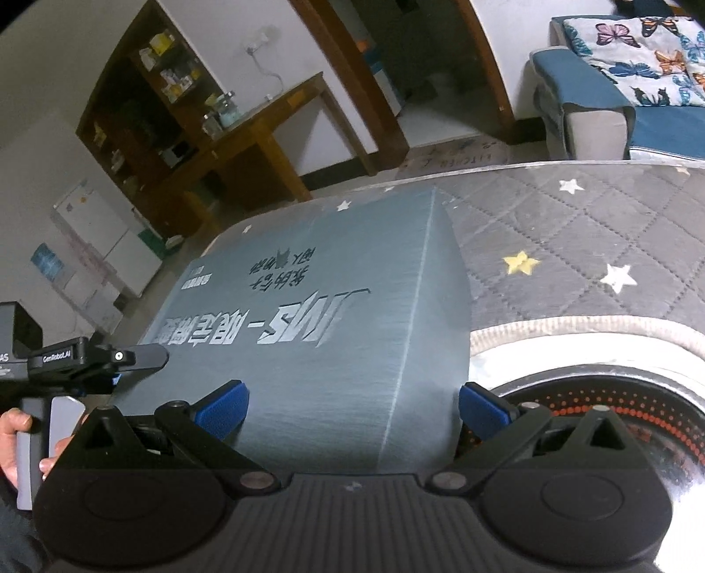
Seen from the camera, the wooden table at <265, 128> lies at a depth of 121.3 cm.
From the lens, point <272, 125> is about 124.9 cm away.
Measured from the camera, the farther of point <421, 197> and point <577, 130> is point <577, 130>.
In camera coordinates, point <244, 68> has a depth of 162.5 cm.
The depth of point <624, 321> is 13.2 cm.
